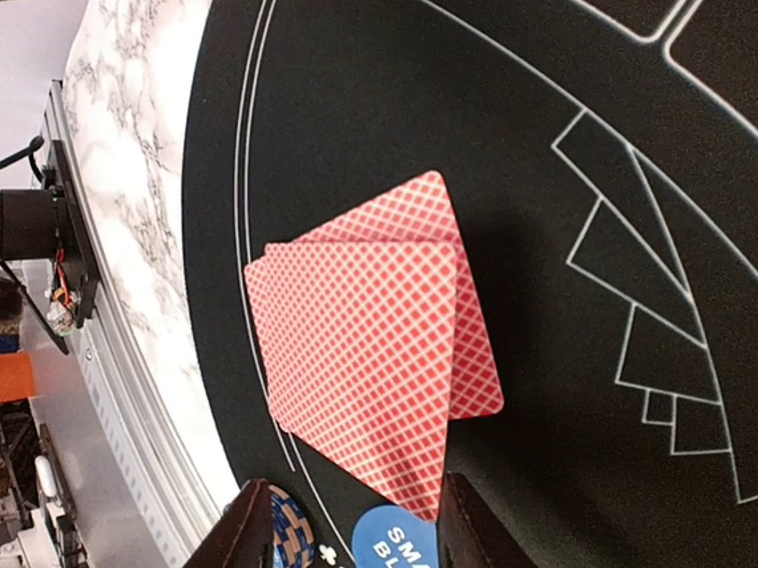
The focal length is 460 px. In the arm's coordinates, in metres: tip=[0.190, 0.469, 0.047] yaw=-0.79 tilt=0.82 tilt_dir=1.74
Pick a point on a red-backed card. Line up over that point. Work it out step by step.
Red-backed card: at (354, 318)
Spot straight below the gripper: (393, 477)
Offset right in the image ~ -0.016 m
Offset up in the image ~ 0.038 m
Image right, in the arm's axes = (cos(yaw), sin(yaw)) = (cos(-0.79), sin(-0.79)) = (0.704, -0.710)
Image up, in the arm's axes = (-sin(yaw), cos(yaw)) = (0.710, 0.704)
Move = offset right * image right + offset up * image up = -0.016 * (0.704, -0.710) + 0.038 * (0.710, 0.704) = (0.016, 0.038) m
New position = tip + move = (0.190, 0.469) + (0.016, 0.038) = (0.206, 0.507) m
Length of the move = sqrt(0.016**2 + 0.038**2) = 0.041 m
Lined up before moving (within 0.02 m)? 0.041 >= 0.02, so no
